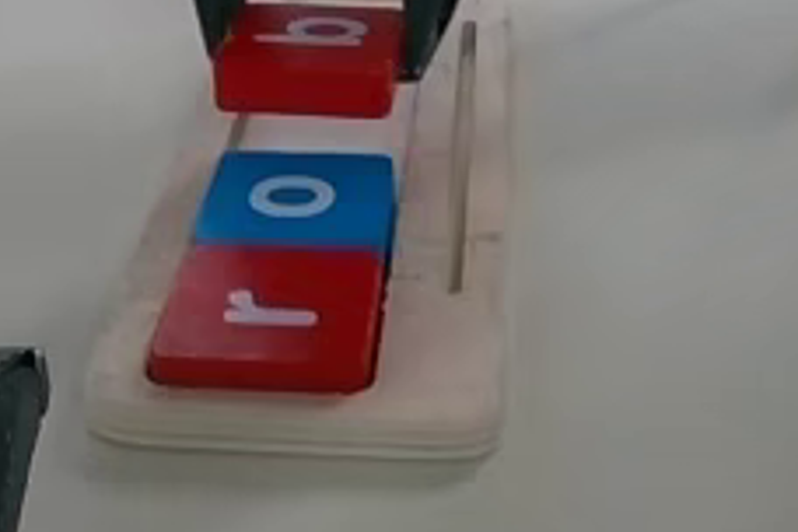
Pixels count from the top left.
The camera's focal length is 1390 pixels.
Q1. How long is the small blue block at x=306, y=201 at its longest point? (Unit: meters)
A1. 0.029 meters

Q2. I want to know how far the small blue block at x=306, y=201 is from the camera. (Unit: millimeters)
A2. 213 millimeters

